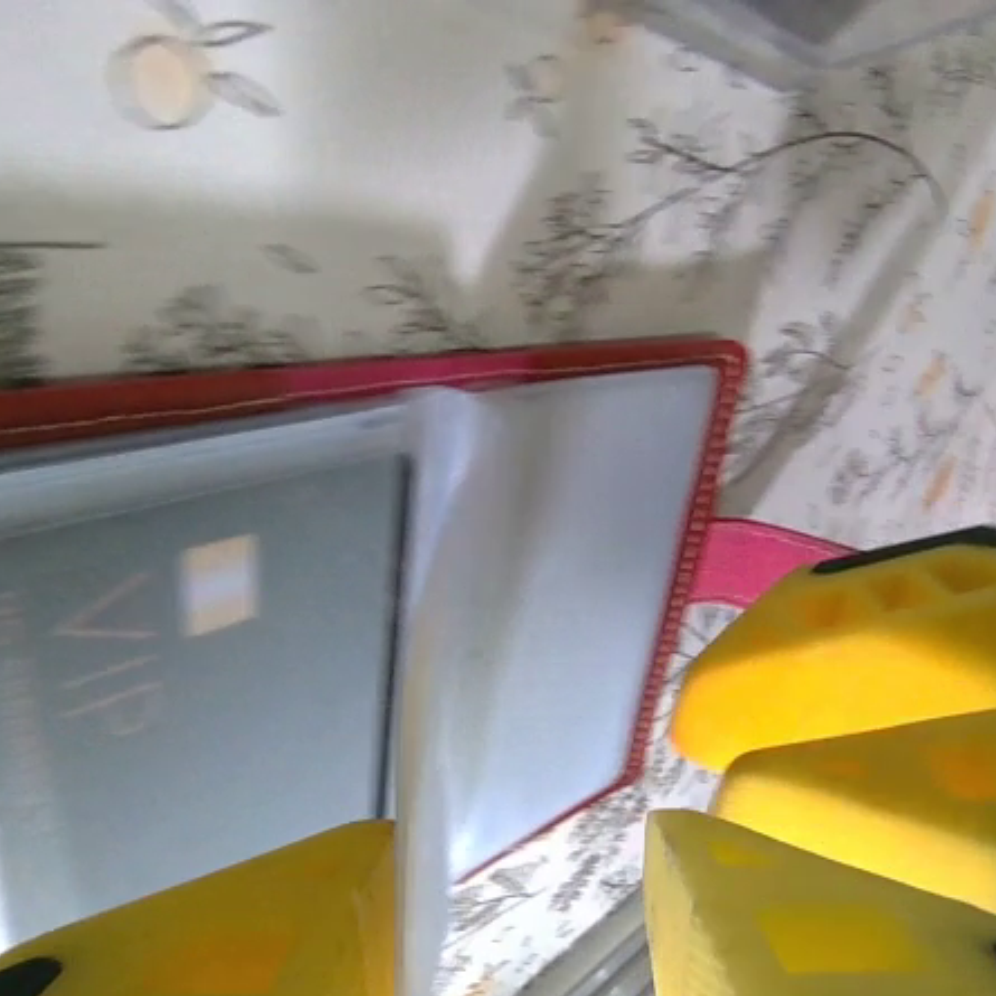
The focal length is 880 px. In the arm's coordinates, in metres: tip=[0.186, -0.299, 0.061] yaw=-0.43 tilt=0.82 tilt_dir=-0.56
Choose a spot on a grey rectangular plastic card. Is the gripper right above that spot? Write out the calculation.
Grey rectangular plastic card: at (166, 672)
Where the gripper would land: (316, 699)
Offset right in the image ≈ -0.017 m
Offset up in the image ≈ 0.015 m
Image right, in the arm's axes = (cos(yaw), sin(yaw)) = (cos(-0.43), sin(-0.43)) = (0.909, -0.417)
Image up, in the arm's axes = (-sin(yaw), cos(yaw)) = (0.417, 0.909)
Move = offset right × image right + offset up × image up = -0.017 × (0.909, -0.417) + 0.015 × (0.417, 0.909) = (-0.009, 0.021) m
Target = tip + move = (0.186, -0.299) + (-0.009, 0.021) = (0.177, -0.278) m
Distance to move = √((-0.009)² + 0.021²) = 0.023 m
Lined up (within 0.02 m)? 0.023 ≥ 0.02, so no
